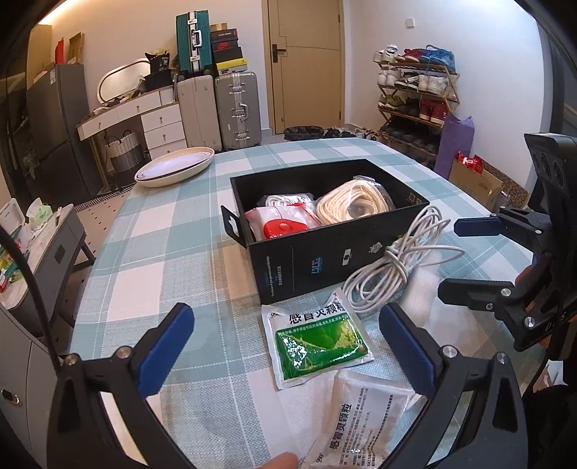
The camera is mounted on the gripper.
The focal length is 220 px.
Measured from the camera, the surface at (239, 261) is 0.237 m away.
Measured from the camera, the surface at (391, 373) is 0.136 m away.
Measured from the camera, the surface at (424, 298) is 0.144 m away.
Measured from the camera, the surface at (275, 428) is 0.111 m away.
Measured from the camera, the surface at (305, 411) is 0.120 m away.
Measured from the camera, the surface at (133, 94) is 1.156 m away.
